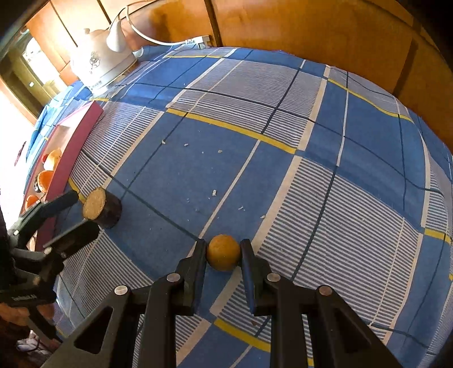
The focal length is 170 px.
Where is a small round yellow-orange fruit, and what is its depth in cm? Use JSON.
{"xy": [223, 253], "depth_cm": 10.4}
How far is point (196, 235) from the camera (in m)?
0.132
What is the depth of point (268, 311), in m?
0.064
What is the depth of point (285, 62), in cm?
19.5
